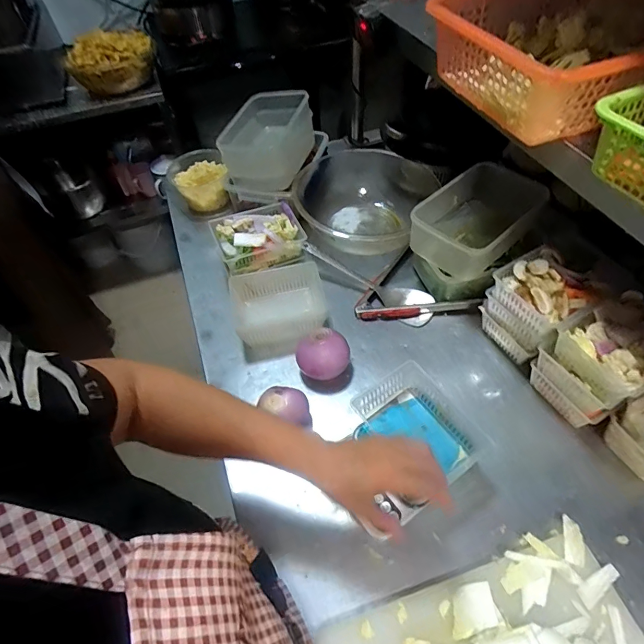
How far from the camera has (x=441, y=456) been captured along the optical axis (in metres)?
0.568

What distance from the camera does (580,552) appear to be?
500 millimetres

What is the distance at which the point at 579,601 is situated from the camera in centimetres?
47.0

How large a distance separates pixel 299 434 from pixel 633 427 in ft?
1.456

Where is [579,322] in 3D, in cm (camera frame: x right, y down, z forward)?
(33.8, 0.0, 54.7)

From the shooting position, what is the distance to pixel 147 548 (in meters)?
0.233

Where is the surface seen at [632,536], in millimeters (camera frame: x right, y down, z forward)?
(395, 273, 529)

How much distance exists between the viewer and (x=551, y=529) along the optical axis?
1.745ft

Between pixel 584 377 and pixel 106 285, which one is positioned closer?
pixel 584 377

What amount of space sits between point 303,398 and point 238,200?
1.657ft

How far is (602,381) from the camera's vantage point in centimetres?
52.3

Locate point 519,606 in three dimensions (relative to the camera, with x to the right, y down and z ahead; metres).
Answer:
(0.225, 0.324, 0.474)

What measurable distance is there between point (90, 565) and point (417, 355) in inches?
22.55

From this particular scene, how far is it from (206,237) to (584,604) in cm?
92.6

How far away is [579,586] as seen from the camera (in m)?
0.479

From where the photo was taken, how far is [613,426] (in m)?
0.576

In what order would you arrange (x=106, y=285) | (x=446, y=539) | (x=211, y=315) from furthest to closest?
(x=106, y=285), (x=211, y=315), (x=446, y=539)

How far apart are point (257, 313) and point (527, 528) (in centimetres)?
54.2

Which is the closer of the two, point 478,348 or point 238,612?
point 238,612

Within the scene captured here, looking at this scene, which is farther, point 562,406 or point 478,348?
point 478,348

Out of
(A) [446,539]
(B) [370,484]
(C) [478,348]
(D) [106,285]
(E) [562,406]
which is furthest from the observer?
(D) [106,285]

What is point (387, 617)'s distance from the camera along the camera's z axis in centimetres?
47.3
